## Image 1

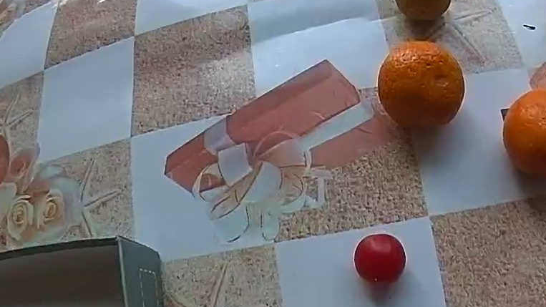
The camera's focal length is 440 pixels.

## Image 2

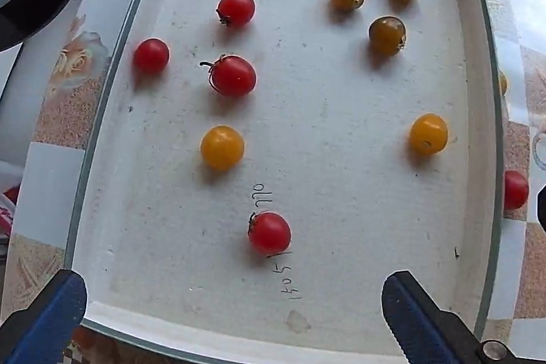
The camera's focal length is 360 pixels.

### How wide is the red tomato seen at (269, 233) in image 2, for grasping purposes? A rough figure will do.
21 mm

